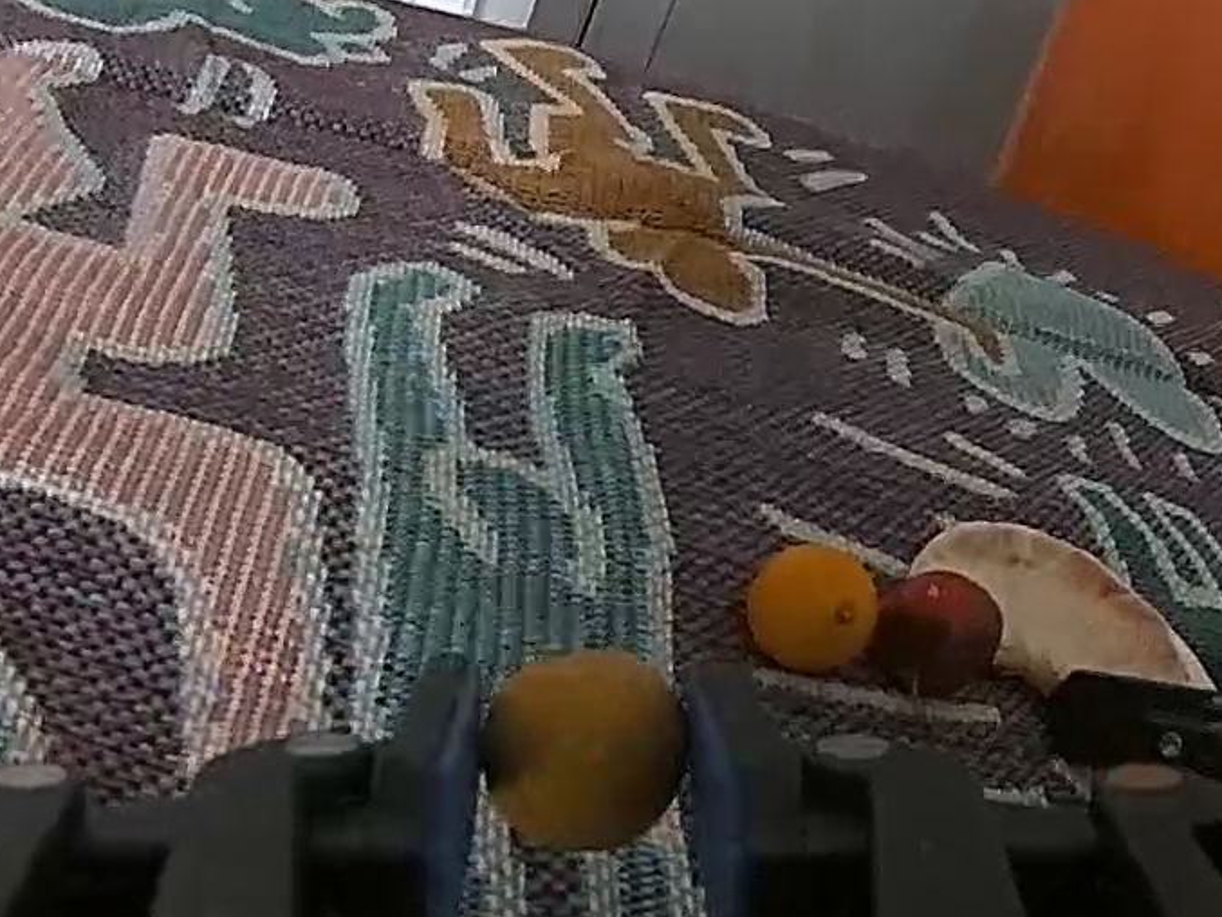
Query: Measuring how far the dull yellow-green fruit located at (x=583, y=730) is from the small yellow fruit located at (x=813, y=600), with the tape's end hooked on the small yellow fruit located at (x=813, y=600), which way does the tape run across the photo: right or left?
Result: Left
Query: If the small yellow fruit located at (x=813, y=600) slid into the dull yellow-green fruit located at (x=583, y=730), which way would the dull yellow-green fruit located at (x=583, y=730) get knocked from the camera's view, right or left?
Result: Left
